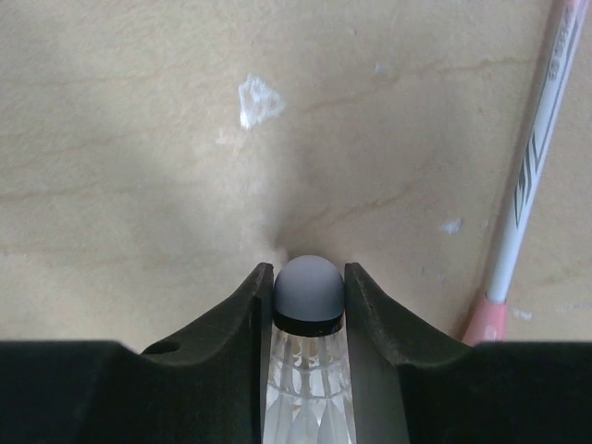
<question>I'd like to know which is nearer the camera: the desk located at (99, 139) or the surface at (486, 43).</question>
<answer>Looking at the desk located at (99, 139) and the surface at (486, 43), what sits nearer the lens is the surface at (486, 43).</answer>
<question>The shuttlecock located at (308, 295) is less than 4 inches from camera, true? Return a boolean.</question>
<answer>False</answer>
<question>Can you tell how far the surface at (72, 64) is from the camera? Round it.</question>
<answer>The surface at (72, 64) lies at roughly 6 inches from the camera.</answer>
<question>What's the length of the vector from the shuttlecock located at (308, 295) to the surface at (446, 339)? Round it.</question>
<answer>Measured point to point, the shuttlecock located at (308, 295) and the surface at (446, 339) are 2 inches apart.</answer>
<question>So how far away from us is the surface at (316, 20) in this picture? Round it.</question>
<answer>In camera coordinates, the surface at (316, 20) has a depth of 5 inches.</answer>
<question>what is distance of the surface at (325, 126) to the camera
Round it.</question>
<answer>In this image, the depth of the surface at (325, 126) is roughly 6 inches.</answer>
<question>The surface at (316, 282) or the surface at (446, 339): which one is nearer the camera?</question>
<answer>Of the surface at (316, 282) and the surface at (446, 339), the lower depth value goes to the surface at (446, 339).</answer>
